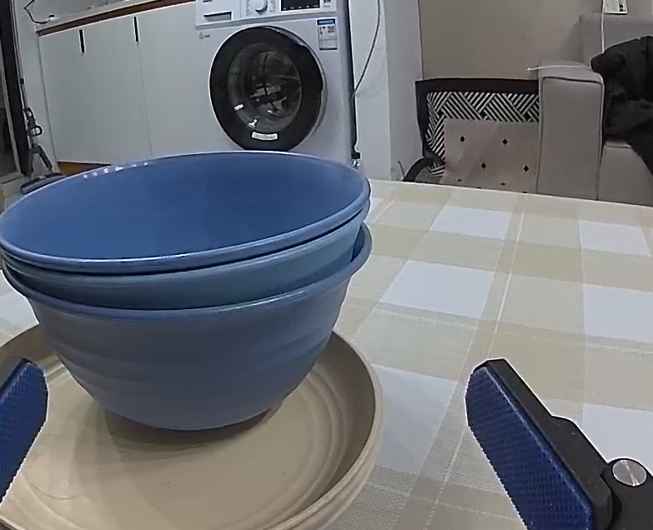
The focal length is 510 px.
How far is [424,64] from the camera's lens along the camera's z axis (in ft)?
7.526

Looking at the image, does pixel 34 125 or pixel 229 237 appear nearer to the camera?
pixel 229 237

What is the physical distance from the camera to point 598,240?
49.1 centimetres

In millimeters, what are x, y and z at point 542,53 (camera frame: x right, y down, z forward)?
(1013, -924, 2039)

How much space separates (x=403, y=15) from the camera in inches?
76.60

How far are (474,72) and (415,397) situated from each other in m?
2.240

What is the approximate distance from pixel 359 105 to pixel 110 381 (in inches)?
72.90

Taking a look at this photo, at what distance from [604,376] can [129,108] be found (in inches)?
101.60

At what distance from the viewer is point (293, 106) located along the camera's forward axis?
2.018 m

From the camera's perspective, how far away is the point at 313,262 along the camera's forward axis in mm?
187

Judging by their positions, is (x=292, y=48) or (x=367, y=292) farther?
(x=292, y=48)

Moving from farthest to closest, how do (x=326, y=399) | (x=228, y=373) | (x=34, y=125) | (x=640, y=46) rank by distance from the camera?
1. (x=34, y=125)
2. (x=640, y=46)
3. (x=326, y=399)
4. (x=228, y=373)

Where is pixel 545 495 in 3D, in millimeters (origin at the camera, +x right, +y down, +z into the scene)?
(41, 43, 81)

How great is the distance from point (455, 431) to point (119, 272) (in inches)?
8.08

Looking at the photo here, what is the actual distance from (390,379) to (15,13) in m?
3.119

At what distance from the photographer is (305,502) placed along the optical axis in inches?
8.13

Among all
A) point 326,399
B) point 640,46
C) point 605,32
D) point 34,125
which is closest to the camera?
point 326,399

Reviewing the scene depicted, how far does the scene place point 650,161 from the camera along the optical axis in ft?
4.326

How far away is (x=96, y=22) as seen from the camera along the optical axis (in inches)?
89.37

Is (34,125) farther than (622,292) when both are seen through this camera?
Yes

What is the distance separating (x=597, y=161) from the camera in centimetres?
141.0

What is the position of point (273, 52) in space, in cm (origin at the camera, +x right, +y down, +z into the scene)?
(-20.4, -87.1, 196.1)

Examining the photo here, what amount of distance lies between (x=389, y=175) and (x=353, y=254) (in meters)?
1.817
